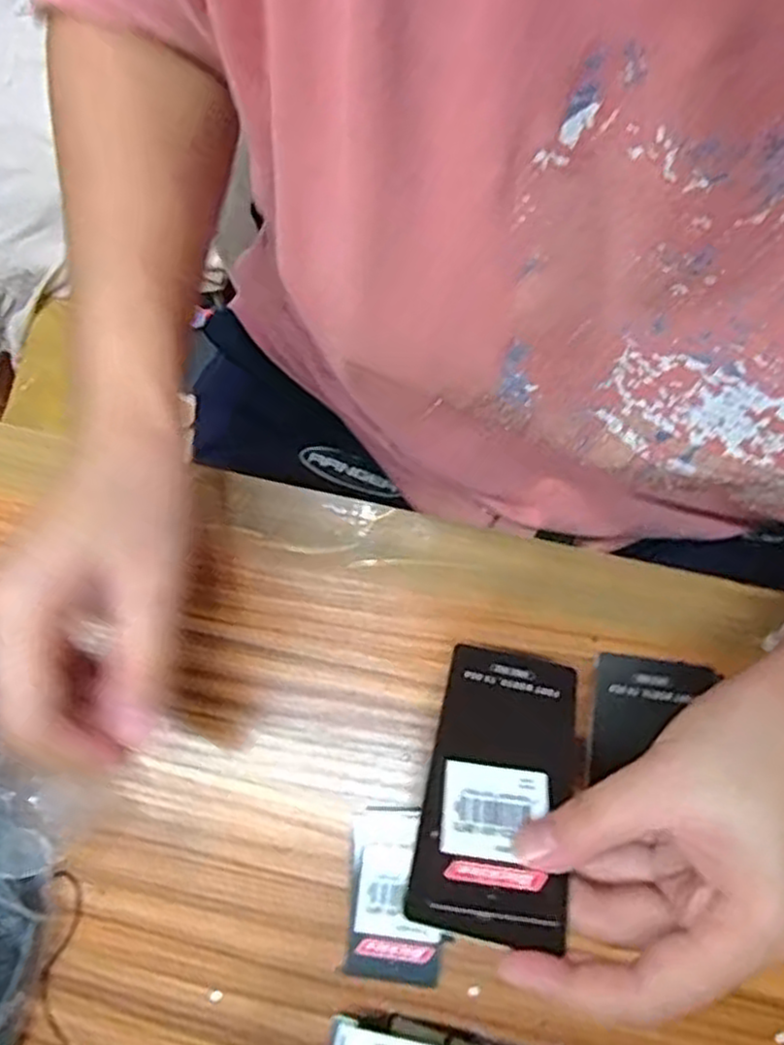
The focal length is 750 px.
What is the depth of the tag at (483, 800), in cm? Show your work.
Endpoints: (532, 655), (481, 940)
Actual size ≈ 10.0 cm
Size in pixels = sqrt((532 - 481)^2 + (940 - 655)^2) = 290 px
Depth = focal length * actual size / size in pixels = 750 * 10.0 / 290 = 25.9 cm
